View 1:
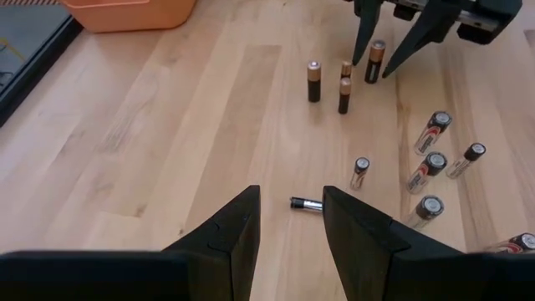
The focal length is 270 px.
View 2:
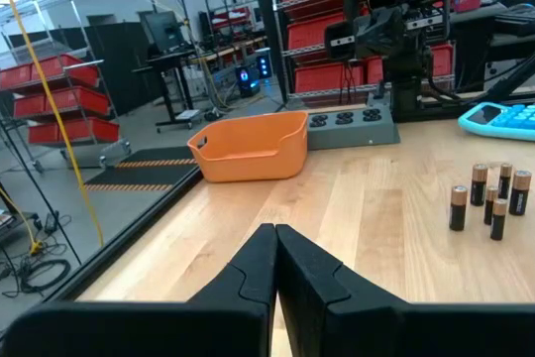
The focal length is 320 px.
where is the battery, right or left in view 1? Right.
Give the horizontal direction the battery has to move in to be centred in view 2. Left.
